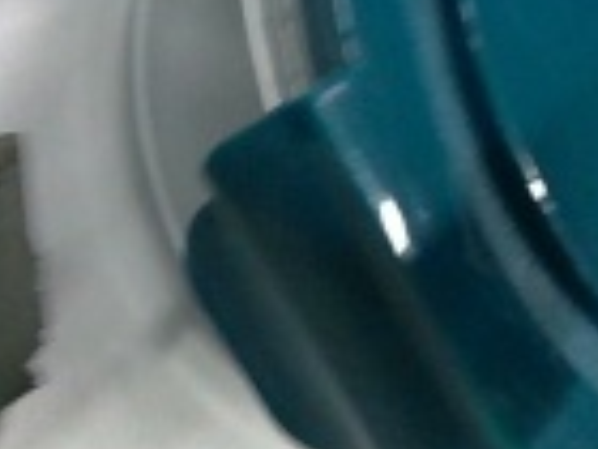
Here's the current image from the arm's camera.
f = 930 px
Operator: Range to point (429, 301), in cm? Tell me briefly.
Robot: Point (429, 301) sits 8.0 centimetres from the camera.
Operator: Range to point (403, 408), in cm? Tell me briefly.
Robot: Point (403, 408) sits 8.5 centimetres from the camera.
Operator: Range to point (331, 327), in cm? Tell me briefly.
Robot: Point (331, 327) sits 8.4 centimetres from the camera.
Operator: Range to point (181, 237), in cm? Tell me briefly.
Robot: Point (181, 237) sits 15.7 centimetres from the camera.
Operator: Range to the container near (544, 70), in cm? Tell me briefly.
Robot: The container near (544, 70) sits 9.7 centimetres from the camera.
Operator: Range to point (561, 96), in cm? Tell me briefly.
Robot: Point (561, 96) sits 9.8 centimetres from the camera.
